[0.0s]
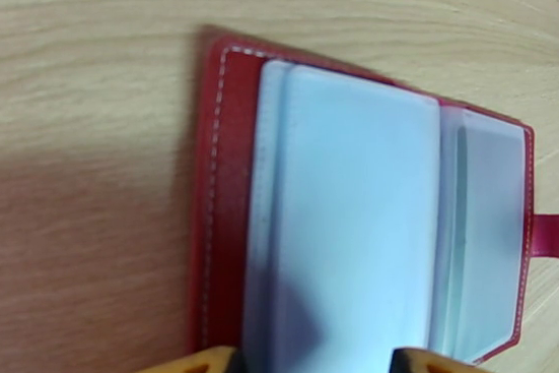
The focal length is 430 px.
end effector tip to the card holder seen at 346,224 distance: 1.4 in
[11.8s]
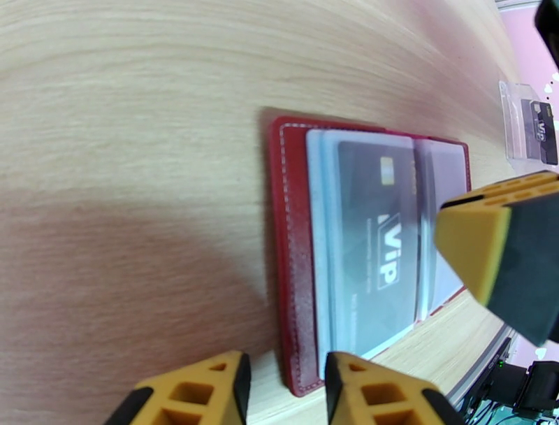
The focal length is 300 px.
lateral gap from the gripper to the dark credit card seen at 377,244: 1.4 in right
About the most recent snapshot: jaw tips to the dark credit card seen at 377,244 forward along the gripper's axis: 1.4 in
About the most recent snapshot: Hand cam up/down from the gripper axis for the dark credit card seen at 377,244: Up
